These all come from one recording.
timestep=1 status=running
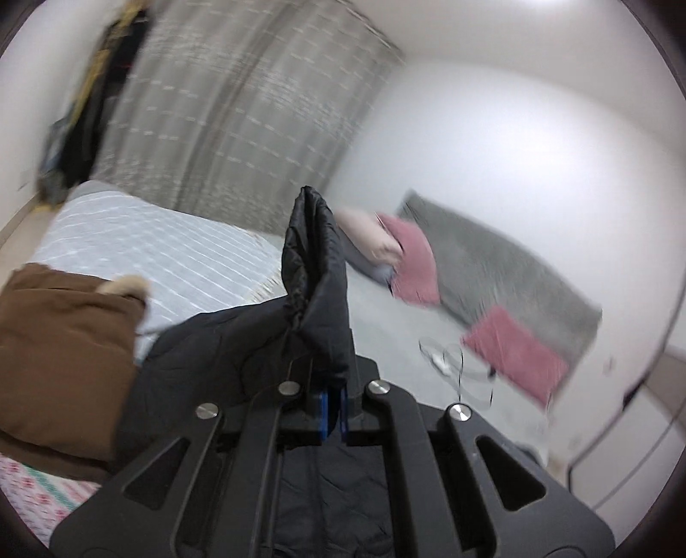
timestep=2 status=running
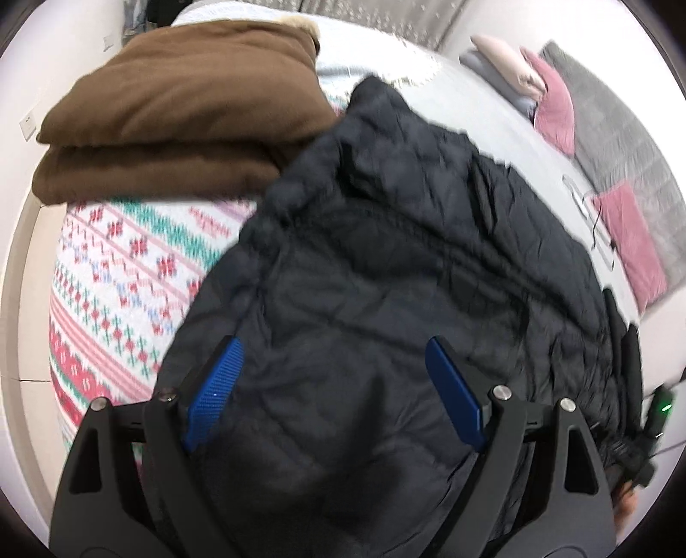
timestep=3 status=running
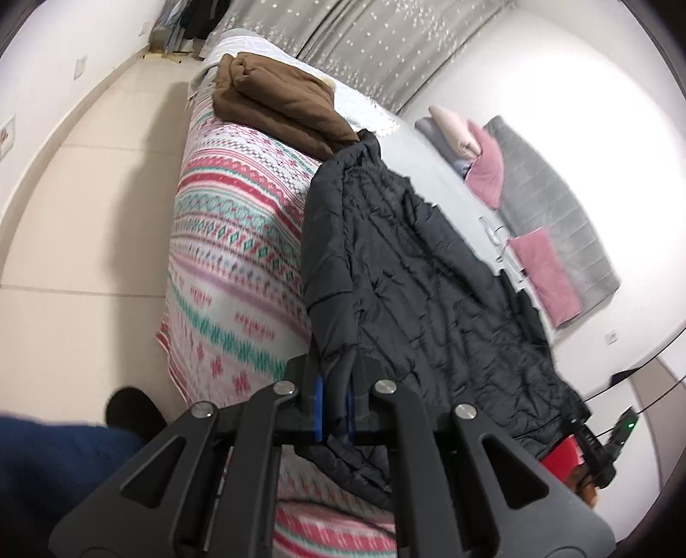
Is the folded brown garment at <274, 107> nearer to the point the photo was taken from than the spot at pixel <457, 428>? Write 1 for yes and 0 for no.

0

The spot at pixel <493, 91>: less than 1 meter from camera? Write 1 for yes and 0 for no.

0

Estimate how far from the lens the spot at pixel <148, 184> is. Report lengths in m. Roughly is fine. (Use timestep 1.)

~1.6 meters

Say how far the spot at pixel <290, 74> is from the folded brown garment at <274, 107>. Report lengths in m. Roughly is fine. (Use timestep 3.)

~0.2 meters

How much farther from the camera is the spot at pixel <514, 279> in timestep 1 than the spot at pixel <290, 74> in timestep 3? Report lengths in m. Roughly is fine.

1.0 meters

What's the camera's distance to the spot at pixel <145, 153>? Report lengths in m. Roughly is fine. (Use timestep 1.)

~1.4 meters

